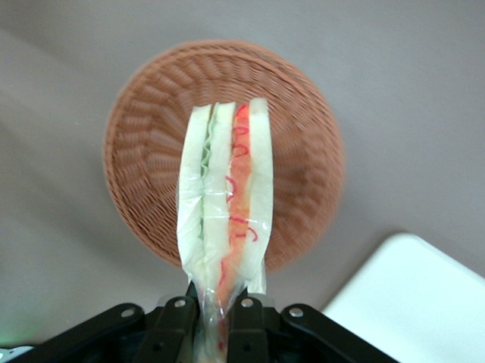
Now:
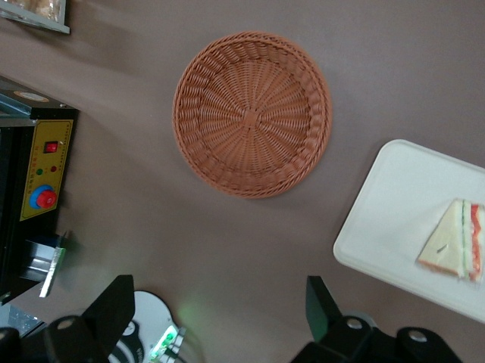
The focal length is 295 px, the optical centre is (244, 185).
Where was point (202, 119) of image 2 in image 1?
[151, 147]
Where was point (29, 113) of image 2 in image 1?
out of view
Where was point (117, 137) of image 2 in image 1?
[20, 140]
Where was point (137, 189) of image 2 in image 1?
[44, 217]
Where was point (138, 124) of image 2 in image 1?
[54, 129]
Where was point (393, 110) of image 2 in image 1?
[414, 196]
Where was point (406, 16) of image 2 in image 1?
[467, 76]
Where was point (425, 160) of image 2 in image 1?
[435, 265]
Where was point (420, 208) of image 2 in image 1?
[412, 316]
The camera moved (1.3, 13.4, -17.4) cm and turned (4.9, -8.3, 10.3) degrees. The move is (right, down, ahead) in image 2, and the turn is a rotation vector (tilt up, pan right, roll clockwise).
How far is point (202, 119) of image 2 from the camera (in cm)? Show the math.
In image 1: (151, 147)
Lens distortion: small
Without the rotation = (151, 147) rotated by (-4.9, 8.3, -10.3) degrees = (194, 186)
Disparity in y = 186 - 119 = 67 px
Pixels from centre = 186 - 185 = 1 px
Depth = (focal length * move down - pixels from centre * move ahead) / disparity = (295 * 13.4 - 1 * (-17.4)) / 67 = (3953 - (-17.4)) / 67 = 3970.4 / 67 = 59.3 cm
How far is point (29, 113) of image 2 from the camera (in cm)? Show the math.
In image 1: out of view, so can't triangulate
Depth by eye: about 54.3 cm
